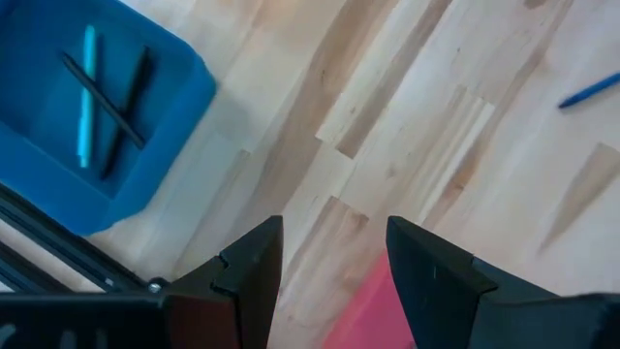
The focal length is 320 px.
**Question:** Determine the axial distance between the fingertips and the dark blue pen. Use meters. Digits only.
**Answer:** 0.198

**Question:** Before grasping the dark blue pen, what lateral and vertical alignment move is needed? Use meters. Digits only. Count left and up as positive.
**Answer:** (-0.244, 0.033)

